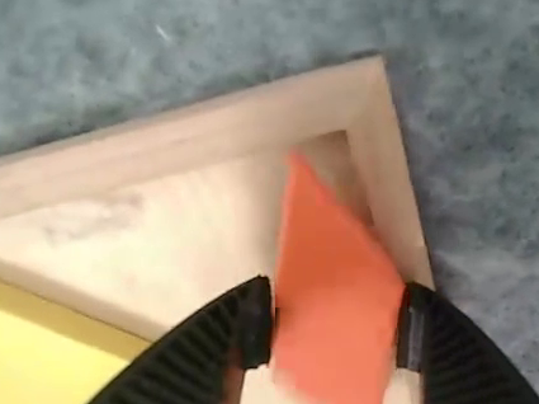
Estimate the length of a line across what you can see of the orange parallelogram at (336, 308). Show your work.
True size ≈ 2.6 cm
Opposite edges: (275, 302), (396, 314)
Apparent size = √((396 − 275)² + (314 − 302)²) = 122 px
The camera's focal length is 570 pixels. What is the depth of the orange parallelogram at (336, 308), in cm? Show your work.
Depth = focal length × true size ÷ apparent size = 570 × 2.6 ÷ 122 = 12.1 cm
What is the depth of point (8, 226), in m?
0.123
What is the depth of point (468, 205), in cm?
12.1
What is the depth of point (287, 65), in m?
0.109
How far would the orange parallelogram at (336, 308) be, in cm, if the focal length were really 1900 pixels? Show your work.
Depth = focal length × true size ÷ apparent size = 1900 × 2.6 ÷ 122 = 40.5 cm
